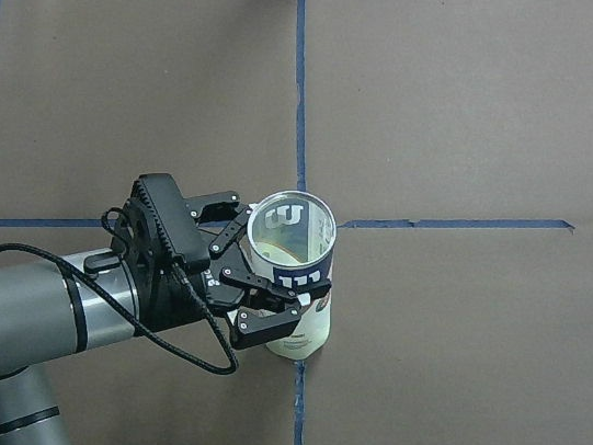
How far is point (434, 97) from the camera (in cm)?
96.6
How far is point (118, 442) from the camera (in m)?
0.803
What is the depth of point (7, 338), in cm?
53.8
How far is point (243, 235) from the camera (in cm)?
66.6
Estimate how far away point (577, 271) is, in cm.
88.5
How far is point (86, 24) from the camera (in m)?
0.993
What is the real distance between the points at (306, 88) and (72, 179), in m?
0.309
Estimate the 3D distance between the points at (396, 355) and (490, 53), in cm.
43.0
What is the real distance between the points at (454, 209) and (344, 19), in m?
0.311
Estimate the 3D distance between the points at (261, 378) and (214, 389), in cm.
5.2
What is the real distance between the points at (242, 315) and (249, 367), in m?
0.212
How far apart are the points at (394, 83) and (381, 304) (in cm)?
30.4
